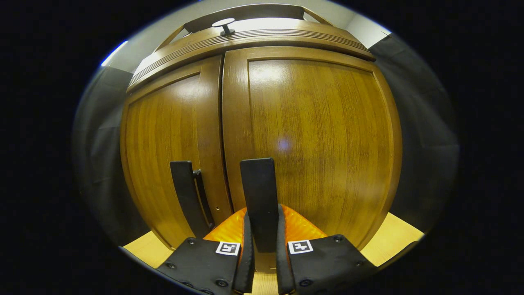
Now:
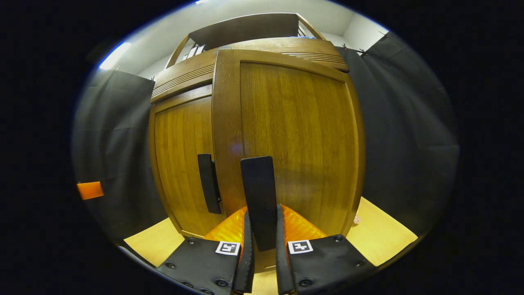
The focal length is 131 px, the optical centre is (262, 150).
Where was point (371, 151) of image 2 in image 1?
hidden
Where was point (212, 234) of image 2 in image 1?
on the gripper
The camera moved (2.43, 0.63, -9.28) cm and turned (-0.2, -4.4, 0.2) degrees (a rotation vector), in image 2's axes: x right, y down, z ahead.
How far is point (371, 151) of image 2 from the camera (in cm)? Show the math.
Match in image 1: hidden, so can't triangulate
Estimated depth: about 73.8 cm
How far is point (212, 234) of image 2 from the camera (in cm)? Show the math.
Match in image 1: it moves with the camera, so can't triangulate
Estimated depth: about 7.8 cm
